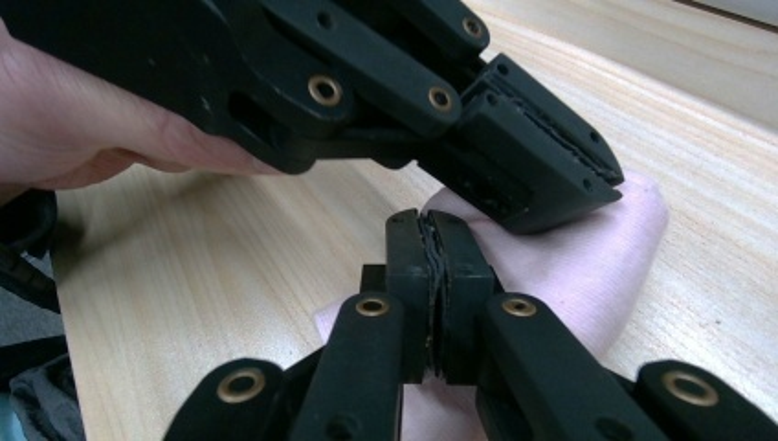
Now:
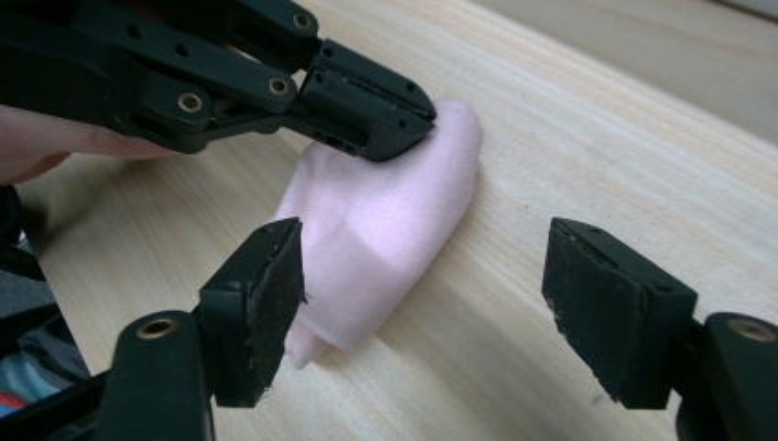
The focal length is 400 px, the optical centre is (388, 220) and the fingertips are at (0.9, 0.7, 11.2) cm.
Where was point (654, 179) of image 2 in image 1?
out of view
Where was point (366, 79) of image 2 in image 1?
[544, 115]
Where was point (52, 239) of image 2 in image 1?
[78, 261]
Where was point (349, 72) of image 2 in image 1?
[526, 101]
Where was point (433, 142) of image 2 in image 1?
[610, 225]
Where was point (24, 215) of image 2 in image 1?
[57, 229]
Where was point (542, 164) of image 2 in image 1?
[734, 265]
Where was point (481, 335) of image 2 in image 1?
out of view
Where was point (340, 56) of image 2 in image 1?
[517, 77]
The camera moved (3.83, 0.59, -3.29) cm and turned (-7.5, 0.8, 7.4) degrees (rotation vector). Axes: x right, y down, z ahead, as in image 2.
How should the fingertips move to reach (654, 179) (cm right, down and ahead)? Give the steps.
Match in image 1: out of view, so can't triangulate
Estimated depth ≈ 13.0 cm
Right of the camera = (x - centre x) · depth / focal length = (654 - 388) · 13.0 / 400 = 8.6 cm
Down from the camera = (y - centre y) · depth / focal length = (179 - 220) · 13.0 / 400 = -1.3 cm
Offset = (right, down, depth) - fingertips = (8.6, -1.3, 13.0) - (0.9, 0.7, 11.2) = (7.7, -2.0, 1.8) cm
Would the fingertips close on that exact spot? no
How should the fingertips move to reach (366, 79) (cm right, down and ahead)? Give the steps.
Match in image 1: (544, 115)
Lens distortion: small
Without the rotation = (544, 115) rotated by (7.5, -0.8, -7.4) degrees = (526, 37)
Disparity in x = 526 - 366 = 160 px
Pixels from centre = 526 - 388 = 138 px
Depth = (focal length · move right - pixels from centre · move ahead) / disparity = (400 · 3.83 - 138 · (-3.29)) / 160 = (1532 - (-454.02)) / 160 = 1986.02 / 160 = 12.4 cm
Right of the camera = (x - centre x) · depth / focal length = (366 - 388) · 12.4 / 400 = -0.7 cm
Down from the camera = (y - centre y) · depth / focal length = (79 - 220) · 12.4 / 400 = -4.4 cm
Offset = (right, down, depth) - fingertips = (-0.7, -4.4, 12.4) - (0.9, 0.7, 11.2) = (-1.6, -5.1, 1.2) cm
Would the fingertips close on that exact spot? no
